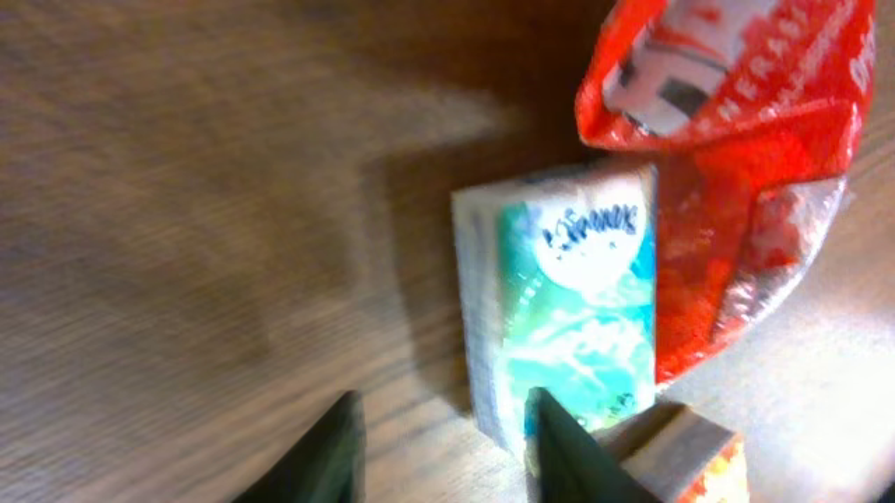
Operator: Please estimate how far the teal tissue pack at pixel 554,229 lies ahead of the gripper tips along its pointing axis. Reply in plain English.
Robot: The forward distance from the fingertips along the tool axis to the teal tissue pack at pixel 554,229 is 2.3 cm.
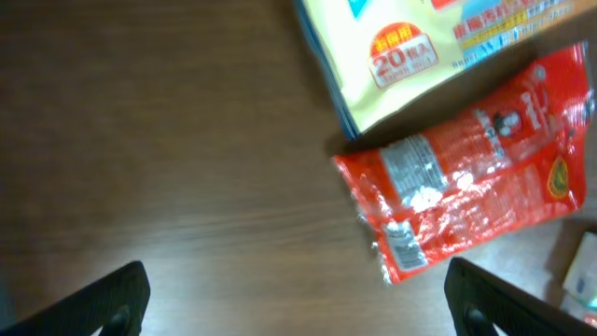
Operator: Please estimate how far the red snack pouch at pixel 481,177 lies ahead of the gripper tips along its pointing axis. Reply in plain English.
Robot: The forward distance from the fingertips along the tool axis to the red snack pouch at pixel 481,177 is 10.6 cm.
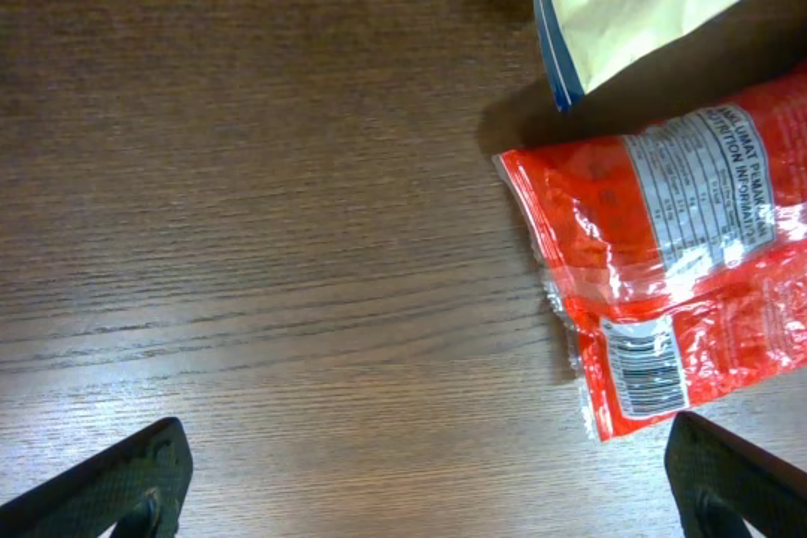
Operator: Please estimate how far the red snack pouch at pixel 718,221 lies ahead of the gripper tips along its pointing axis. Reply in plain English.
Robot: The forward distance from the fingertips along the tool axis to the red snack pouch at pixel 718,221 is 5.0 cm.
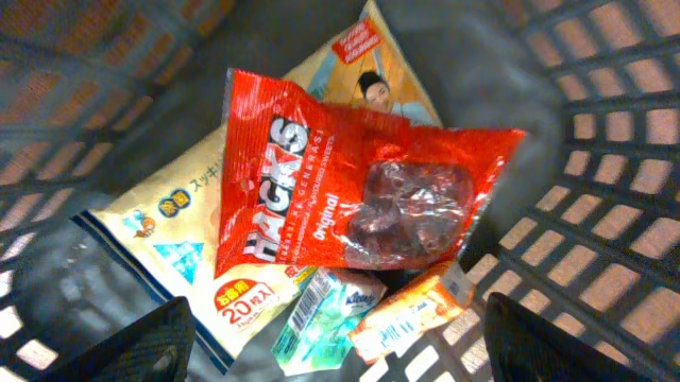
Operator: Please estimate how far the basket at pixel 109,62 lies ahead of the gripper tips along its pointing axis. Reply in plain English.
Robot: The forward distance from the fingertips along the tool axis to the basket at pixel 109,62 is 10.3 cm.
